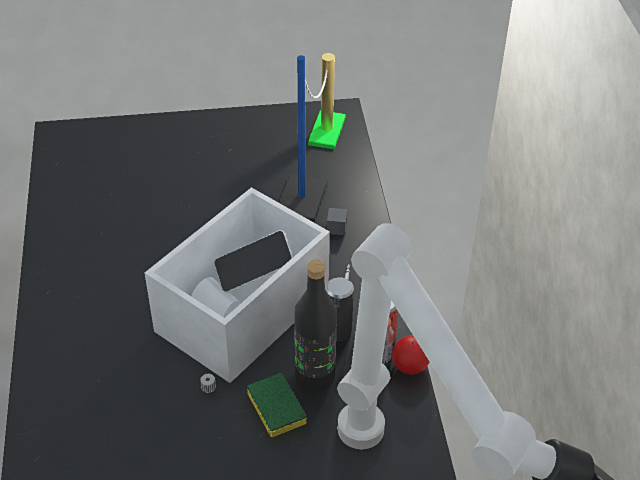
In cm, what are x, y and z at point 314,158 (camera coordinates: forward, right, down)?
(241.8, -1.3, -18.9)

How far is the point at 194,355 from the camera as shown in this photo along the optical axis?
1.995 m

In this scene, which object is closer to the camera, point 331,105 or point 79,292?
point 79,292

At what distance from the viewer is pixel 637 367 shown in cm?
189.4

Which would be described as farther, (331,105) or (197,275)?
(331,105)

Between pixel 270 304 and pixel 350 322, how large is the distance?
168 millimetres

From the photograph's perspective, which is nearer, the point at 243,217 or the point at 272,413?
the point at 272,413

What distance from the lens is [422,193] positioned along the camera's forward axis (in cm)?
367.4

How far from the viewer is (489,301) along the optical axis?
290.4cm

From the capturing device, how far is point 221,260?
2.047m

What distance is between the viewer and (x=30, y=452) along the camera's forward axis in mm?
1853

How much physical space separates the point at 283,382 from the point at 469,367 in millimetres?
556

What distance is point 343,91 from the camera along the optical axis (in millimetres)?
4082

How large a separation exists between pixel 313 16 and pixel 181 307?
276.2 cm

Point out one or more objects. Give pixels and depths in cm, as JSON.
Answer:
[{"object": "can", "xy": [344, 305], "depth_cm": 195.9}, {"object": "cup", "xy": [215, 297], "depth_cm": 202.3}]

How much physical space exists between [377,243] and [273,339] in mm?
569

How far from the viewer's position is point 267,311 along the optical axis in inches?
76.85

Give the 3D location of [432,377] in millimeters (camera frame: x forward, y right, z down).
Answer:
(3108, 335, 410)
